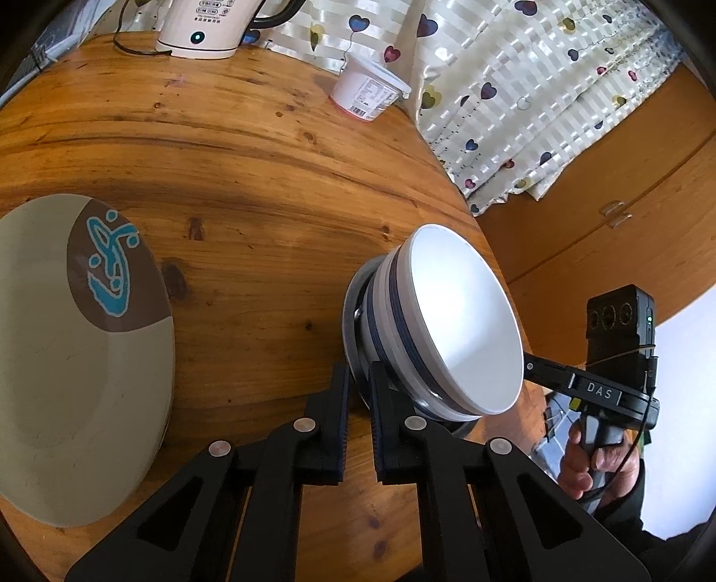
Q: Can you tell me which is farther away, the spot at x=207, y=251 or the spot at x=508, y=203? Answer in a sentence.
A: The farther one is the spot at x=508, y=203.
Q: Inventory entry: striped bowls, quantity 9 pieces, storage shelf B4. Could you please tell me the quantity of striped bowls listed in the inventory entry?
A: 9 pieces
Q: The small plate @ x=351, y=323 and the spot at x=547, y=296: which one is nearer to the camera? Answer in a sentence.
A: The small plate @ x=351, y=323 sits closer.
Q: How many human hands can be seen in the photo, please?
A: One hand
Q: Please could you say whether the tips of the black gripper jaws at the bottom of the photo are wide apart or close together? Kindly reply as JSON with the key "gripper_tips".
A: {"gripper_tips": "close together"}
Q: between the spot at x=409, y=441 and the spot at x=558, y=290 which is further from camera
Tell me briefly.
A: the spot at x=558, y=290
Q: Determine the distance from the spot at x=158, y=131 to the small plate @ x=351, y=323. Tell me briefly.
A: approx 22.5 cm
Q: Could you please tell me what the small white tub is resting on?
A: A wooden table
